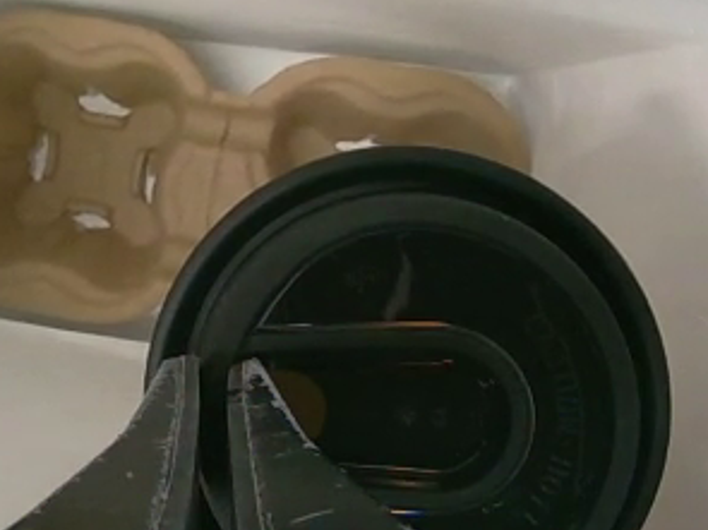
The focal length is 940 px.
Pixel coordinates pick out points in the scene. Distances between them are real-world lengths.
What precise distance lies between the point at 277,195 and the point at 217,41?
21.4 centimetres

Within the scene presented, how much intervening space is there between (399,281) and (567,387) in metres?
0.034

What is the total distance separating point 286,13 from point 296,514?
9.53 inches

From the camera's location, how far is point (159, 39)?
34.2 centimetres

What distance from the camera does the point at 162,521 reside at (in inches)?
3.20

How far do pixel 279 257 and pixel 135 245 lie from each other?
0.220m

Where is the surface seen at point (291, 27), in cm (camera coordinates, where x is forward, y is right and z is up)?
(32.6, -2.2, 8.2)

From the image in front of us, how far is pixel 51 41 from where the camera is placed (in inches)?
13.54

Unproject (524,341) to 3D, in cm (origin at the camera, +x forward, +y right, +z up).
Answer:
(16.9, 2.9, -1.3)

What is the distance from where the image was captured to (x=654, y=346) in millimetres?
171

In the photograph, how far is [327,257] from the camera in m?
0.166

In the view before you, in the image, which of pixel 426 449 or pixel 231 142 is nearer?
pixel 426 449

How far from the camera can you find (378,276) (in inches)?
6.62

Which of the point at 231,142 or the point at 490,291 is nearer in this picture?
the point at 490,291

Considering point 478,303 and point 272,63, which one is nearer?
point 478,303

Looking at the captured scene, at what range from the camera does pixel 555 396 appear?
16.9 cm

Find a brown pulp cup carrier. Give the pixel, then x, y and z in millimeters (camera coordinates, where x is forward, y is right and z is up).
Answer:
(94, 169), at (366, -104, 39)

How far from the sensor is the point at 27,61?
1.140 ft
